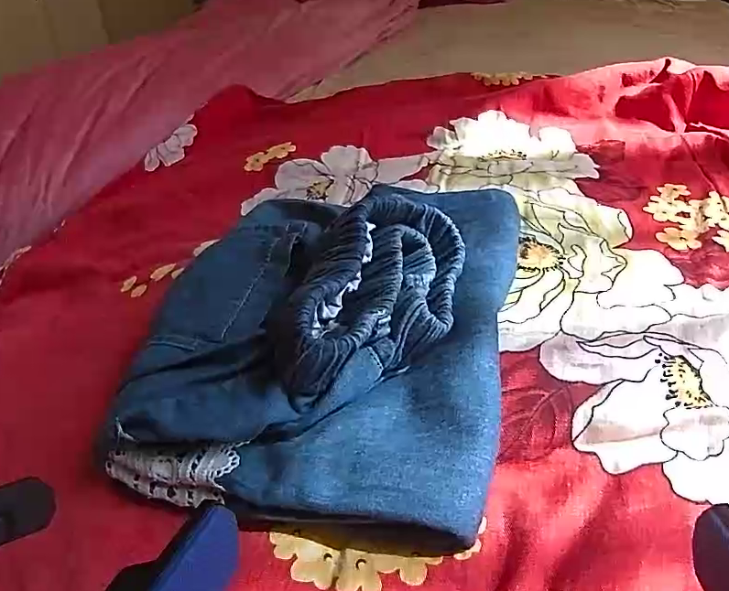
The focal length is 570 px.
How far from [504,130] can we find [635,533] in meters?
0.392

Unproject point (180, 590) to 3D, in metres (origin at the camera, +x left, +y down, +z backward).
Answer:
(0.035, 0.051, -0.087)

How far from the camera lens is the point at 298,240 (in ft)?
0.993

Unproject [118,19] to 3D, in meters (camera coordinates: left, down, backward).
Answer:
(1.349, -1.459, -2.520)

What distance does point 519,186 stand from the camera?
1.316ft

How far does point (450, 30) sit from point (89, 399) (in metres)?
1.119

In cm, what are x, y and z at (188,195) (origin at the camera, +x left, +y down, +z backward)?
(16.6, -9.5, -50.4)

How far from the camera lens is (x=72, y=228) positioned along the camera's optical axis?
1.813 ft

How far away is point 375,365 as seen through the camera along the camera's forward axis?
0.239 metres

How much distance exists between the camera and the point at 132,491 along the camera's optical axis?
0.249 m

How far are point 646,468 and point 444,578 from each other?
8.9cm

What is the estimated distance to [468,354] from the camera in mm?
236

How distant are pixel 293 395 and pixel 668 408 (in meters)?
0.158

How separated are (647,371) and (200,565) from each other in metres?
0.200

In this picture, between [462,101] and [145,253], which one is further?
[462,101]

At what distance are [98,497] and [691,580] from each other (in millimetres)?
268

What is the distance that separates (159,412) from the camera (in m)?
0.222

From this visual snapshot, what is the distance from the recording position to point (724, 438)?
188mm

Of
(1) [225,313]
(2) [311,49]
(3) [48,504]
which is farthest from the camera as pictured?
(2) [311,49]

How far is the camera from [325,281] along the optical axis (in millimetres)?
247

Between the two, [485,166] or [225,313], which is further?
[485,166]

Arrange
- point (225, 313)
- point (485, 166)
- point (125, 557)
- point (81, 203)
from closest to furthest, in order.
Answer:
point (125, 557) → point (225, 313) → point (485, 166) → point (81, 203)
